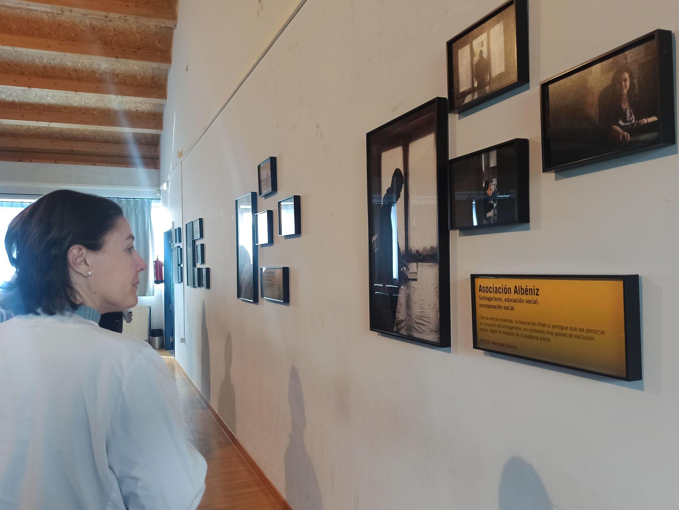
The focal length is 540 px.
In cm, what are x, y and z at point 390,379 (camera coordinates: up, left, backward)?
(-44, -18, -190)

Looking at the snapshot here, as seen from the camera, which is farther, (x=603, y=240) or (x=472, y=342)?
(x=472, y=342)

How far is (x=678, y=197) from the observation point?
95cm

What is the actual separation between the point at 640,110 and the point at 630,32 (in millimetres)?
167

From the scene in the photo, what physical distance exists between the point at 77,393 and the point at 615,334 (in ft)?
3.33

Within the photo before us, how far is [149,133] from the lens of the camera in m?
8.96

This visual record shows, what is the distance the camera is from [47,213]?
43.7 inches

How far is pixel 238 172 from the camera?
3.98m

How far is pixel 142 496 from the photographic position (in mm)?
1020

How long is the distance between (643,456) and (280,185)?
7.72 ft

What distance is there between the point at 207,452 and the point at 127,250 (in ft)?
10.8

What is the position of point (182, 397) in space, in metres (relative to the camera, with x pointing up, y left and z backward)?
(-1.50, 1.65, -5.66)

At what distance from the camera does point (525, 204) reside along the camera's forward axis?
1.26 metres

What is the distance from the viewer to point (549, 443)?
4.01 feet

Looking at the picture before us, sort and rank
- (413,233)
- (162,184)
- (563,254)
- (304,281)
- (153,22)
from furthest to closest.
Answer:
(162,184), (153,22), (304,281), (413,233), (563,254)

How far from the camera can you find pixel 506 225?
4.36 ft

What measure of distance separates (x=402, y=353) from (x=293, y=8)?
1.90 meters

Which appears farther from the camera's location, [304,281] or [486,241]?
[304,281]

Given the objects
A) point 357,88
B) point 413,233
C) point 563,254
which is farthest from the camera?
point 357,88

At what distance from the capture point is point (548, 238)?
1.22 m

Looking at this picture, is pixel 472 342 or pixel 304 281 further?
pixel 304 281

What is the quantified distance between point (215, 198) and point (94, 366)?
3914mm

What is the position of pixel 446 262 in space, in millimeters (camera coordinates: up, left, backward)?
(-22, -305, -1551)
